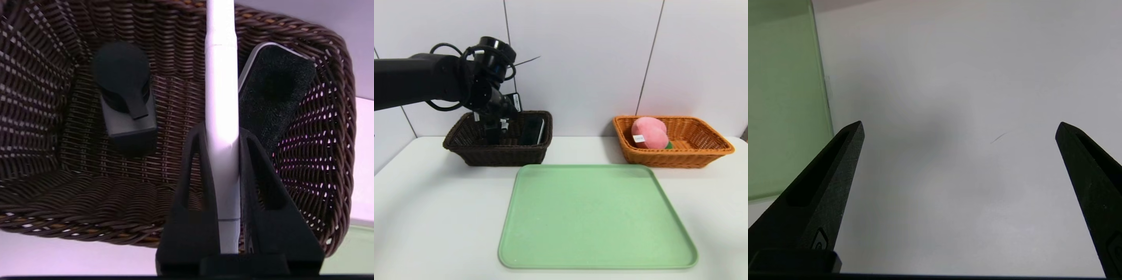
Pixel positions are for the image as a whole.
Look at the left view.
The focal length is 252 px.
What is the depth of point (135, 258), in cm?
25.9
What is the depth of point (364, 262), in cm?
29.1
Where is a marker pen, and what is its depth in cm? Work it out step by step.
Position in the image: (221, 97)
Edge pixels: (205, 127), (238, 126)
Size in the image = sqrt((238 - 205)^2 + (127 - 126)^2) = 33 px
Real size: about 2.0 cm
Depth = focal length * real size / size in the image = 252 * 2.0 / 33 = 15.3 cm
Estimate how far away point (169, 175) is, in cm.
27.4
